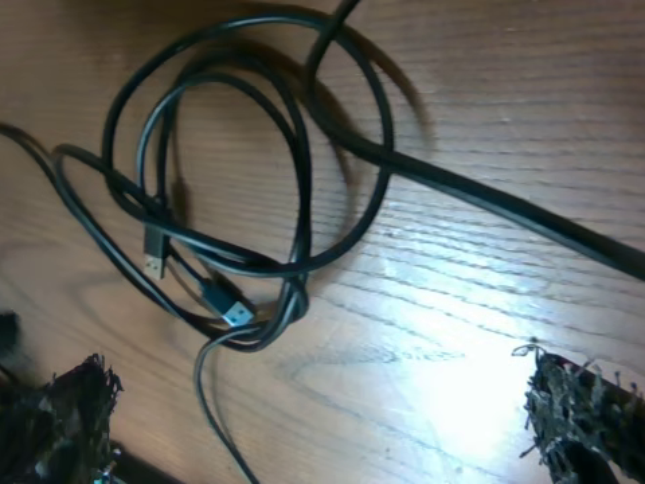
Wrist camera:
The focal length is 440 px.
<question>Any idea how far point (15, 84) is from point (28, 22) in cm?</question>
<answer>5</answer>
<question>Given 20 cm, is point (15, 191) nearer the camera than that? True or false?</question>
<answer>false</answer>
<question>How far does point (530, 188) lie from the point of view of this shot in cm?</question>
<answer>15</answer>
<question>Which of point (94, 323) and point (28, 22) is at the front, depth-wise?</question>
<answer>point (28, 22)</answer>
